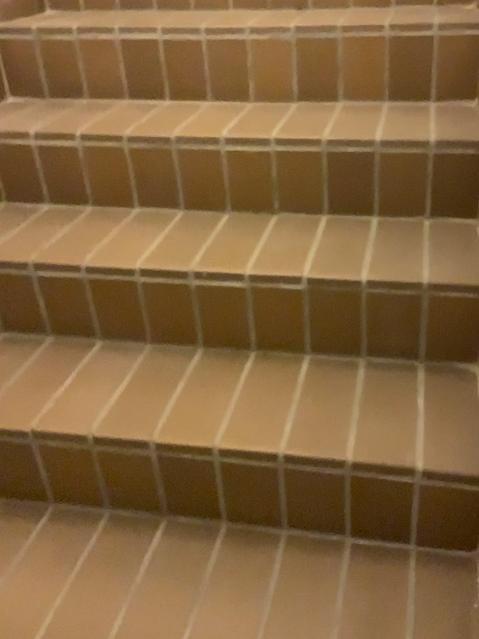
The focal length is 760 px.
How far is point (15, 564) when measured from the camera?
128 cm

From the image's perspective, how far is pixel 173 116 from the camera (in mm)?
1700

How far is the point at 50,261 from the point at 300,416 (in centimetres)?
58

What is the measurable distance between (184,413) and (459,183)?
0.70 meters

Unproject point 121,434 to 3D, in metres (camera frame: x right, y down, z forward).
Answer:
(-0.19, 0.19, 1.29)

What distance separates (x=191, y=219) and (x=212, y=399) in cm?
43

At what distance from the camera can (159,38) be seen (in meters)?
1.78

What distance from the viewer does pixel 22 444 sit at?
4.40ft

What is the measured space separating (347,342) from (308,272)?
0.16m

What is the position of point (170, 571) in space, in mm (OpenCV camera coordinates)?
(-108, 399, 1249)

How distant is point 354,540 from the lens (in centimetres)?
127

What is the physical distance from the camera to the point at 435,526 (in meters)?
1.22

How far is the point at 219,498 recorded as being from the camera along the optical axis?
1.31m

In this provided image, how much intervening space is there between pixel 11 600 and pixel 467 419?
0.77m

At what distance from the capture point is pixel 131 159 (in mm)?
1646

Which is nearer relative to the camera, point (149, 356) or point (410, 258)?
point (410, 258)

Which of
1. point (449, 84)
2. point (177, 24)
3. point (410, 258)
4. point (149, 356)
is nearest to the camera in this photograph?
point (410, 258)

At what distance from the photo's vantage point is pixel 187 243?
1509 mm

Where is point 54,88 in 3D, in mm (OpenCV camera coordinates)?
(-469, -584, 1906)

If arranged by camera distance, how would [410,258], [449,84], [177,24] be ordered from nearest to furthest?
[410,258] < [449,84] < [177,24]

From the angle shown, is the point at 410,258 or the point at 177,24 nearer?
the point at 410,258

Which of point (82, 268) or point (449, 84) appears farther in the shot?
point (449, 84)

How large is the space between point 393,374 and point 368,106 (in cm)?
64
